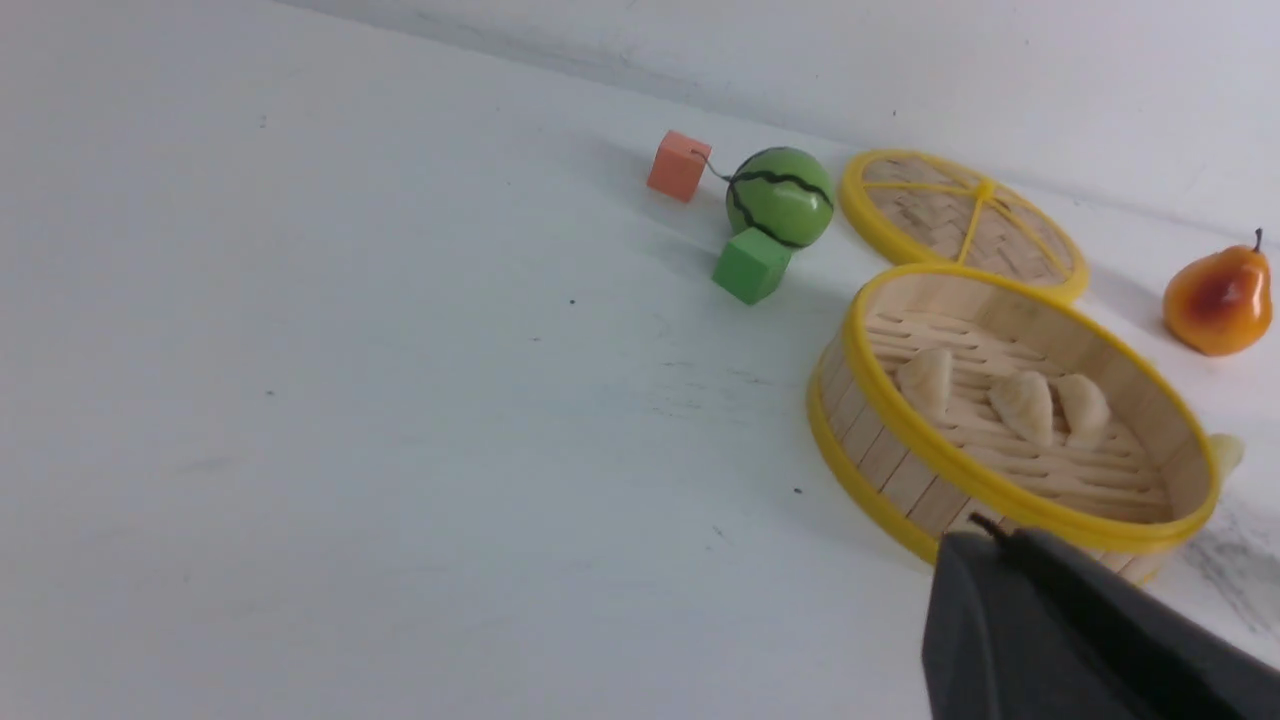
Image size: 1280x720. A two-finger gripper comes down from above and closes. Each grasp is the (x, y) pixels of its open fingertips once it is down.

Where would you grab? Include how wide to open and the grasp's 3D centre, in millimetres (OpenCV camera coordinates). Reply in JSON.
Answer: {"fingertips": [[715, 256], [782, 299]], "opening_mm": 57, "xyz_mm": [71, -65, 622]}

